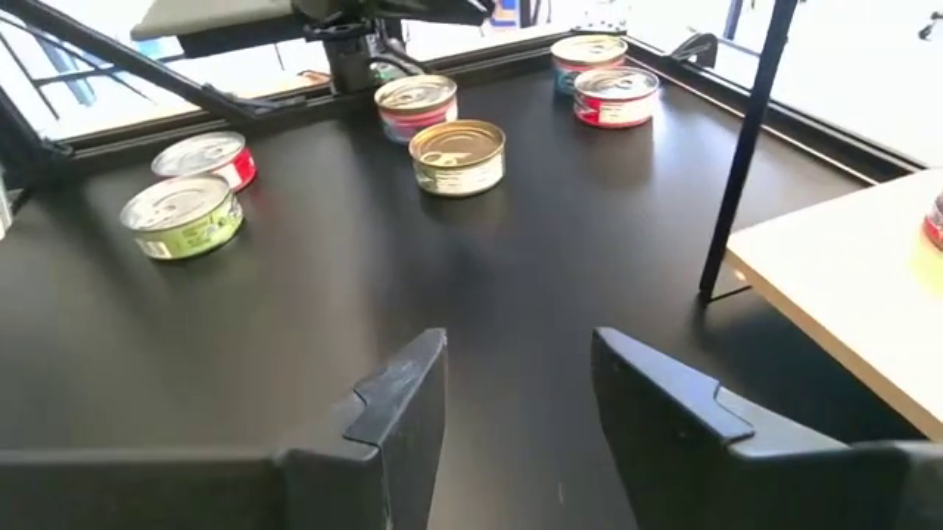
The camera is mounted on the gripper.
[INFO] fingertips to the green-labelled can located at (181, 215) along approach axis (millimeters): 273
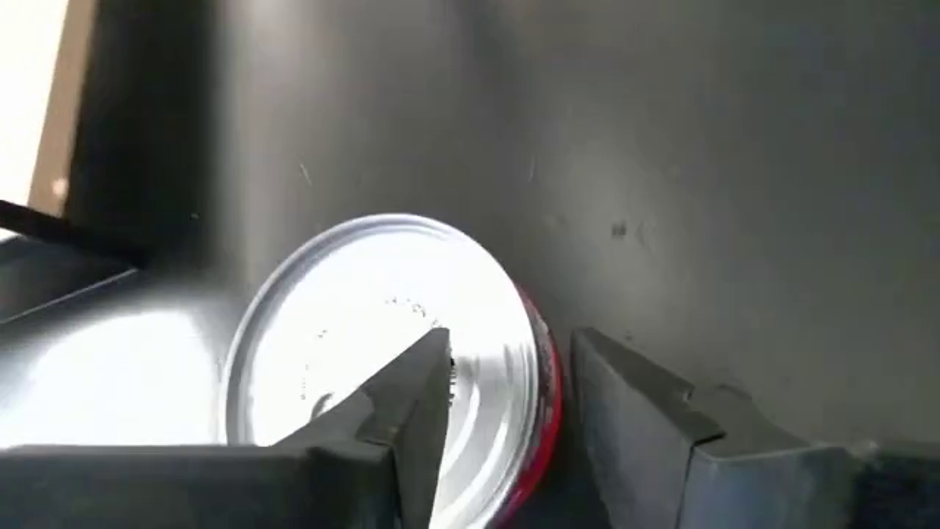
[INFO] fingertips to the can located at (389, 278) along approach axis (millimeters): 22
